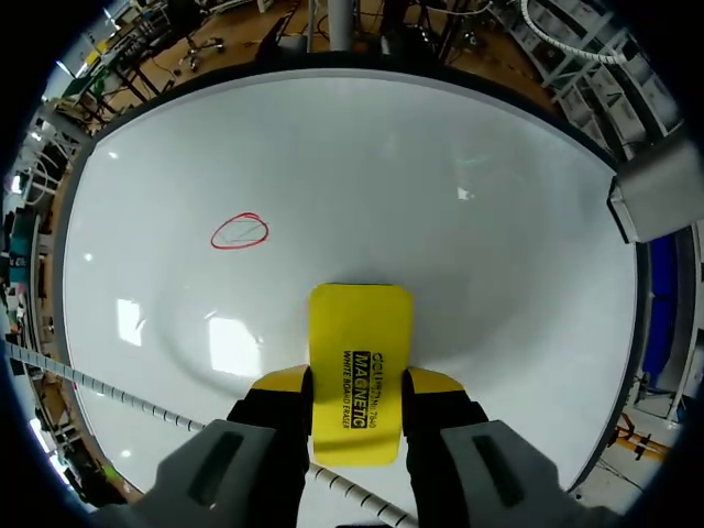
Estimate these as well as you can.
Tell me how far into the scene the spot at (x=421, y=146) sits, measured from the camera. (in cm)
Close to 14.4 centimeters.
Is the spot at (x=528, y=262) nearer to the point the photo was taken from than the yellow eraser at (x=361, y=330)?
No.
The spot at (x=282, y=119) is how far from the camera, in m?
I'd say 0.143 meters.
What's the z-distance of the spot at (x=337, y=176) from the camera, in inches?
It's roughly 5.5 inches from the lens.
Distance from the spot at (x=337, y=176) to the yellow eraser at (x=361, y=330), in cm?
My estimate is 9.7 centimeters.
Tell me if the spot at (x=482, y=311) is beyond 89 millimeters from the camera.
Yes.
